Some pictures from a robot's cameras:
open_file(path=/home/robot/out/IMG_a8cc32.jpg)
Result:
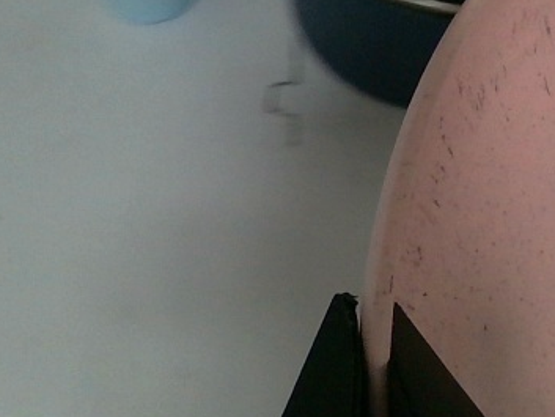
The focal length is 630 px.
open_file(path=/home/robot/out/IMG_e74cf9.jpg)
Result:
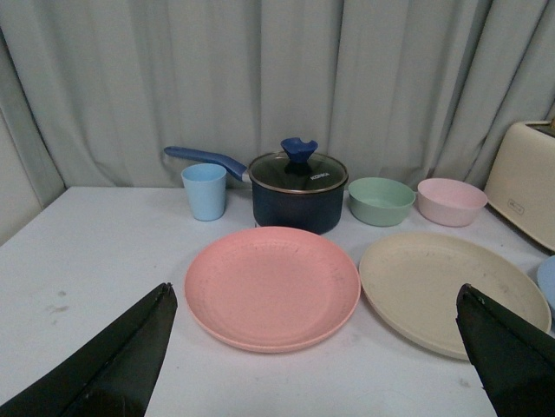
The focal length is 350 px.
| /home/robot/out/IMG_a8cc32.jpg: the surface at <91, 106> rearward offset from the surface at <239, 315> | 4.7 cm. |
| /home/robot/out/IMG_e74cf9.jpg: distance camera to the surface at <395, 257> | 51.9 cm. |
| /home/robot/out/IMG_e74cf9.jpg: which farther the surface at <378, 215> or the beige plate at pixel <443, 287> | The surface at <378, 215>. |
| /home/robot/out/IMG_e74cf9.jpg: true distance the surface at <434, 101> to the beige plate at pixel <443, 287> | 33.3 cm. |
